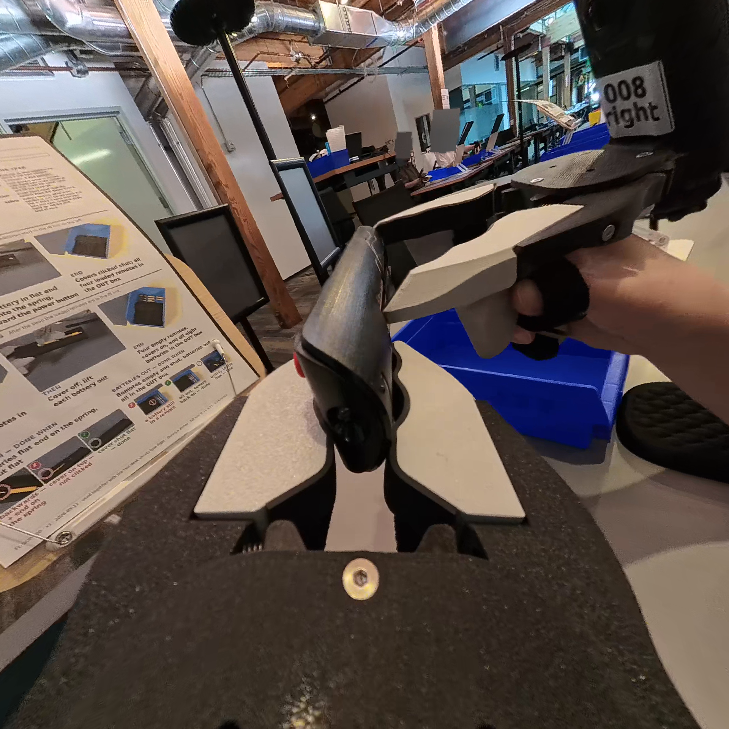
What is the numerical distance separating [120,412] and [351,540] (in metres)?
0.29

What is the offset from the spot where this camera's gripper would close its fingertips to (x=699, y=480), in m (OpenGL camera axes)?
(0.317, -0.118, -0.145)

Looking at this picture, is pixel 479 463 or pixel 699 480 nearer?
pixel 479 463

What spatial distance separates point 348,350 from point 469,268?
0.07 meters

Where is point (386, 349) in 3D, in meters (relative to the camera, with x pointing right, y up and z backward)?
(0.007, 0.005, -0.097)

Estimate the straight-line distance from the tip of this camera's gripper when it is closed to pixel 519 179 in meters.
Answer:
0.13

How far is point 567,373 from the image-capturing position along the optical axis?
456 mm

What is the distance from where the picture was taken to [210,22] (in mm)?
1442

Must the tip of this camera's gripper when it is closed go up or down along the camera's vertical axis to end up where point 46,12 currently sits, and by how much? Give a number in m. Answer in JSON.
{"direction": "up", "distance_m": 2.240}

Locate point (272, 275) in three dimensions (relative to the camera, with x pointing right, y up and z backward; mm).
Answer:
(-907, 881, -3026)

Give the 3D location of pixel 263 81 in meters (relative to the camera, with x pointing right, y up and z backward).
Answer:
(-1.586, 4.443, -4.794)

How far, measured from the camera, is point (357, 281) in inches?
4.33

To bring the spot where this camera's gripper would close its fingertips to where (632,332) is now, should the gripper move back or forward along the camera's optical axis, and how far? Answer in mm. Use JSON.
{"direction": "forward", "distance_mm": 19}

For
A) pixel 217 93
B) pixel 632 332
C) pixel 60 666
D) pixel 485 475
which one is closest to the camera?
pixel 60 666

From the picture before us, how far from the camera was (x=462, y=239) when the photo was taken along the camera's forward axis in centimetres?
20.6

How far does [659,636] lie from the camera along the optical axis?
21.6cm

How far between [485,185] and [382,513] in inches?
13.33

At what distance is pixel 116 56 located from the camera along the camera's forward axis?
292.3 centimetres

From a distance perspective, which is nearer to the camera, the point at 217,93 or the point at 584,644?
the point at 584,644

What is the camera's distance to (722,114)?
0.13m

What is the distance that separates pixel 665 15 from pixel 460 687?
8.23 inches

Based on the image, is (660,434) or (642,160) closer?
(642,160)

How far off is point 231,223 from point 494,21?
6269 mm

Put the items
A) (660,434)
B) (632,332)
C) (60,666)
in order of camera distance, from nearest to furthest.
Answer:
(60,666)
(632,332)
(660,434)

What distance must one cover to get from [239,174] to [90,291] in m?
5.34

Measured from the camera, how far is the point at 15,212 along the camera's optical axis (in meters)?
0.34

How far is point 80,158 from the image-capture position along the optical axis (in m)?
3.08
